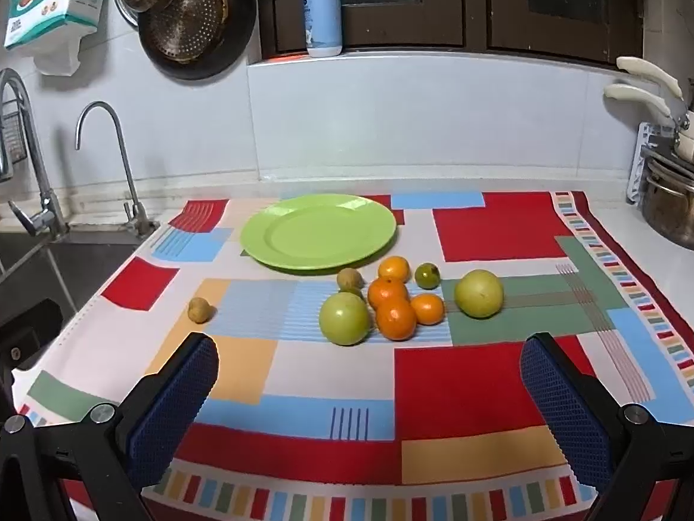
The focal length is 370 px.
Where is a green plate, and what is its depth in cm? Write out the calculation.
Position in the image: (312, 230)
Opposite edges: (240, 237), (396, 227)
Span in pixels = √((396 - 240)² + (237 - 227)²) = 156 px
True span ≈ 21.9 cm
Depth = focal length × true span / span in pixels = 370 × 21.9 / 156 = 51.9 cm
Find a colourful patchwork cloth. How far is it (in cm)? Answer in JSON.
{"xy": [379, 459], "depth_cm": 22.6}
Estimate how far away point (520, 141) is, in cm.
58.9
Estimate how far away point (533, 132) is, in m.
0.579
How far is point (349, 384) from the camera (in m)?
0.293
